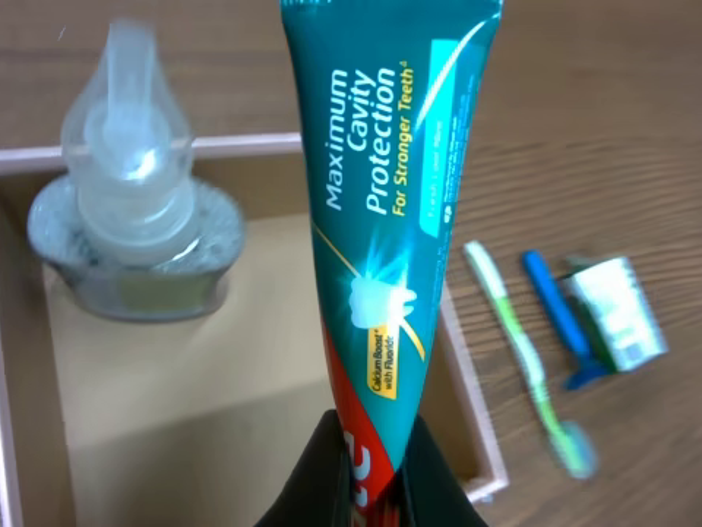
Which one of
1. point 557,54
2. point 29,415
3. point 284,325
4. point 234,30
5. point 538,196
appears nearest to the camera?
point 29,415

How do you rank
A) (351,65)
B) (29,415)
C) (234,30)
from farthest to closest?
(234,30) > (29,415) > (351,65)

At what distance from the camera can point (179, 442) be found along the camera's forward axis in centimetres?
26.9

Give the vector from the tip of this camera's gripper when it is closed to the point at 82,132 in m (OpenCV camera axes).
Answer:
(-0.081, -0.071, 0.045)

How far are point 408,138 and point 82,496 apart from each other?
270mm

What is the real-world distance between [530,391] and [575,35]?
405 mm

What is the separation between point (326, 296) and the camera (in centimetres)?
7.3

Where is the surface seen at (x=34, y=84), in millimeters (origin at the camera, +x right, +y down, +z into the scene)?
(-198, -112, 308)

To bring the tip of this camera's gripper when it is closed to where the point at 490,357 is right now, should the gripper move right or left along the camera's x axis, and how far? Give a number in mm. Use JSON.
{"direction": "right", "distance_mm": 100}

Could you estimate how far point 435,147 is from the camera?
0.07m

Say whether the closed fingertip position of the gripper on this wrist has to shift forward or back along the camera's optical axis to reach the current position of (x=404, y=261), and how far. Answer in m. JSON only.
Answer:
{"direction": "back", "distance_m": 0.026}

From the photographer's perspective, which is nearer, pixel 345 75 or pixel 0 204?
pixel 345 75

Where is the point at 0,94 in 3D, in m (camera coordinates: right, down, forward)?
(-0.212, -0.102, 0.300)

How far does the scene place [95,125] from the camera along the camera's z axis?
139 millimetres

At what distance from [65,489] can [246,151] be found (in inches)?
7.21

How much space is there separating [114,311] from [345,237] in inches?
9.16

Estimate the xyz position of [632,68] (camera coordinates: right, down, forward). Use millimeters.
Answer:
(330, -229, 533)

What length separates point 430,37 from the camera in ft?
0.21

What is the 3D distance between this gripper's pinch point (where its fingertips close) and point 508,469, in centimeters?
27.8

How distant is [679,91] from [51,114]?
64.7 centimetres

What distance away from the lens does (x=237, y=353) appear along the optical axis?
0.965 feet

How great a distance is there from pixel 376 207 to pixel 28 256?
24.3 cm

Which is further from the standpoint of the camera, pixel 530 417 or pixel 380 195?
pixel 530 417

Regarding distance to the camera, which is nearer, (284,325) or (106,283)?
(106,283)

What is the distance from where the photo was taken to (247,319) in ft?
0.99

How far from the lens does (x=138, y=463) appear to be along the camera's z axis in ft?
0.85

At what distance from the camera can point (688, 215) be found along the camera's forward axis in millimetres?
482
